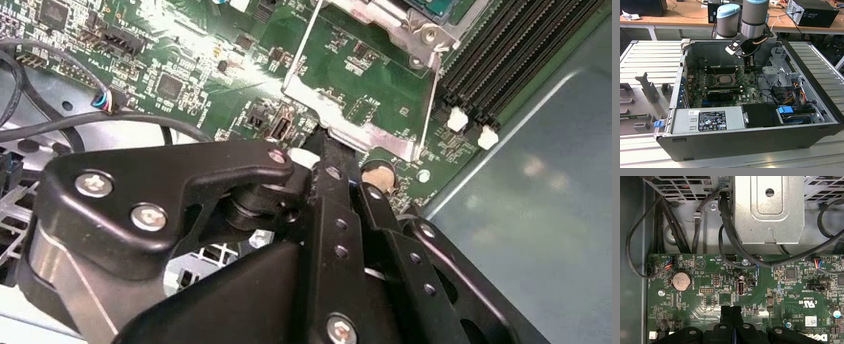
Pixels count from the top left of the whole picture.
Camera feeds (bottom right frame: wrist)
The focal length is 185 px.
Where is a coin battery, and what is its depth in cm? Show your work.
Pixel: (681, 280)
Edge pixels: (671, 281), (691, 281)
Size in pixels = 691 − 671 = 20 px
Physical size ≈ 2.3 cm
Depth = focal length × physical size / size in pixels = 185 × 2.3 / 20 = 21.3 cm
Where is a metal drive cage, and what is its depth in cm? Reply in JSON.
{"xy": [768, 185], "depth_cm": 12.8}
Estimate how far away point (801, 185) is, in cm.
12.9
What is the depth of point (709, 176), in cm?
14.5
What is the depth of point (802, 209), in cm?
12.8
